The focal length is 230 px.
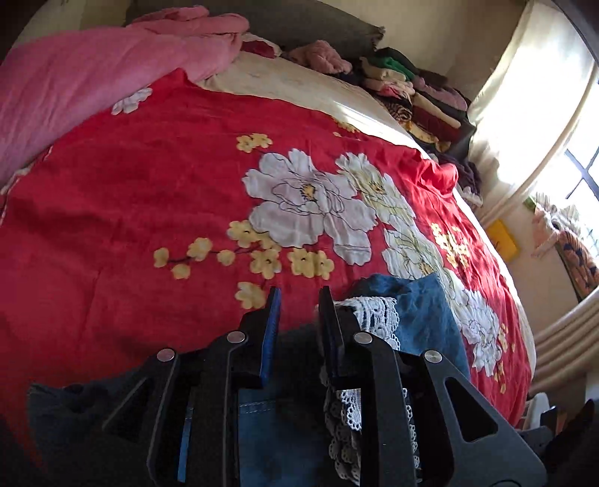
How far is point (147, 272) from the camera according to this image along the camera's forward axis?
0.480ft

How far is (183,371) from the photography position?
6.3cm

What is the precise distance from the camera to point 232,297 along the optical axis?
0.161 meters

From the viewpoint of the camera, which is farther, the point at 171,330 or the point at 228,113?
the point at 228,113

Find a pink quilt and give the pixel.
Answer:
(75, 86)

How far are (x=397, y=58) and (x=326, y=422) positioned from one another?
193.3cm

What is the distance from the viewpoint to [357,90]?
3.905ft

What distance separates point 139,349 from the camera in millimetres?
112

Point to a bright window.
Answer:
[577, 168]

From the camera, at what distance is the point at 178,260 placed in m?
0.161

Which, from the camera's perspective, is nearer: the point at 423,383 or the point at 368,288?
the point at 423,383

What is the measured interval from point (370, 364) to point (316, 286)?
12.9 cm

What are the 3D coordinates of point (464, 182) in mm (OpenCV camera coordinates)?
(1130, -386, 1255)

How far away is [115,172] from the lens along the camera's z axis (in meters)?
0.166

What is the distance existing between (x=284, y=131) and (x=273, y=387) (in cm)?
30.6

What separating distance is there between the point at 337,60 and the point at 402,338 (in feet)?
5.517

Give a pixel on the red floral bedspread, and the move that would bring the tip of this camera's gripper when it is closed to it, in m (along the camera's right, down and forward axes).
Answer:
[149,187], offset (-0.139, -0.083, 0.048)

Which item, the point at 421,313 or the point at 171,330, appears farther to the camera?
the point at 421,313

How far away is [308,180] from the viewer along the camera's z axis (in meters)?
0.273

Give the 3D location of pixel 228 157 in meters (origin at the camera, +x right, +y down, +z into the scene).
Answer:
(-0.076, -0.089, 0.231)
